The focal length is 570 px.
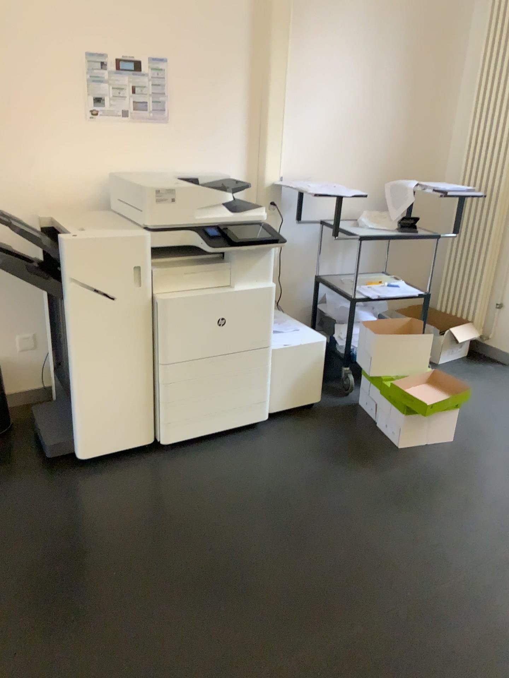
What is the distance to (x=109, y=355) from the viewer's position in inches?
92.4

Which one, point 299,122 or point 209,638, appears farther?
point 299,122

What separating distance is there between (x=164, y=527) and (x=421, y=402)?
1.33 m

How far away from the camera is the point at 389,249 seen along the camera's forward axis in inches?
157

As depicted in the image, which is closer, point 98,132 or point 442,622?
point 442,622

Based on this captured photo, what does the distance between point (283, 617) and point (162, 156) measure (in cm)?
222

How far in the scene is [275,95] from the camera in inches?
122

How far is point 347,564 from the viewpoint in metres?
2.01

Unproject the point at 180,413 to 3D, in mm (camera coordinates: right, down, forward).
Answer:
(-334, 373, 2584)

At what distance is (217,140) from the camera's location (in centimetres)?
307

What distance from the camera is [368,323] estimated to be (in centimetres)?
310

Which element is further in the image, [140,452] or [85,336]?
[140,452]

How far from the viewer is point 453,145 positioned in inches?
147

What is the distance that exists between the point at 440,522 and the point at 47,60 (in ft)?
8.48

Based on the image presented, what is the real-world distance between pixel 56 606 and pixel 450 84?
3.70 m

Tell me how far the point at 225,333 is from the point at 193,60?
142 cm

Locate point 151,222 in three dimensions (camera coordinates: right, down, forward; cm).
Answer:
(-42, -45, 234)

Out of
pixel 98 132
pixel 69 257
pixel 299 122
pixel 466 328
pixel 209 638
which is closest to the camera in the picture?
pixel 209 638

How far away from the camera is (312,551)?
6.77 ft

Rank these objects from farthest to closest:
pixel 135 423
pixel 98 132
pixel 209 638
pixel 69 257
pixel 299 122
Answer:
pixel 299 122 → pixel 98 132 → pixel 135 423 → pixel 69 257 → pixel 209 638

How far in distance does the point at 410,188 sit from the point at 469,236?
0.63 meters

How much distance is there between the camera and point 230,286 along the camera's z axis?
2.53 m

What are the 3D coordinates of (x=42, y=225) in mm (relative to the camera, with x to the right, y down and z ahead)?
(-907, -458, 2432)
